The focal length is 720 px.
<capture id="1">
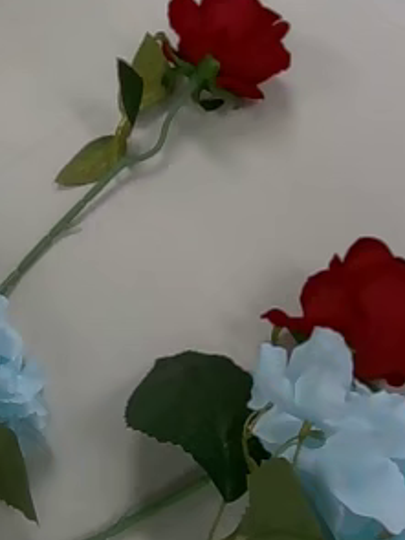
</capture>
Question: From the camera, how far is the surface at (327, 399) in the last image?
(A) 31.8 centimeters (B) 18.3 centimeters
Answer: A

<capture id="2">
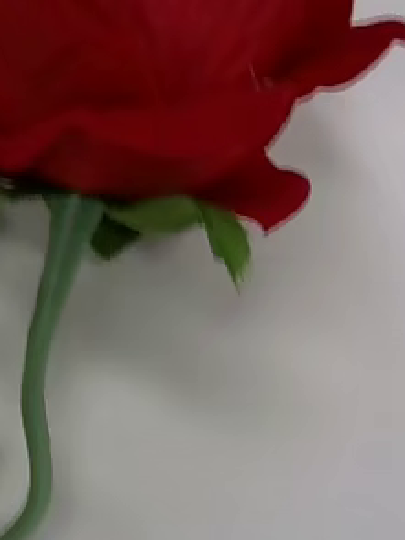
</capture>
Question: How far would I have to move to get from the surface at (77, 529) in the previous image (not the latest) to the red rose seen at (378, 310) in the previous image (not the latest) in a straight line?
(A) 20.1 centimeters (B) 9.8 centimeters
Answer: A

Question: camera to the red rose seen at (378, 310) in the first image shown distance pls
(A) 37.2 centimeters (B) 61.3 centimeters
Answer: A

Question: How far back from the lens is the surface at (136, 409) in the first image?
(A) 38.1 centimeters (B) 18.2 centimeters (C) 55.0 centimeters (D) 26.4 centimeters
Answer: A

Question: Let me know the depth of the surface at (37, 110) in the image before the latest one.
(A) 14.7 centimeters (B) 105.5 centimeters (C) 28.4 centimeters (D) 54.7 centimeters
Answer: D

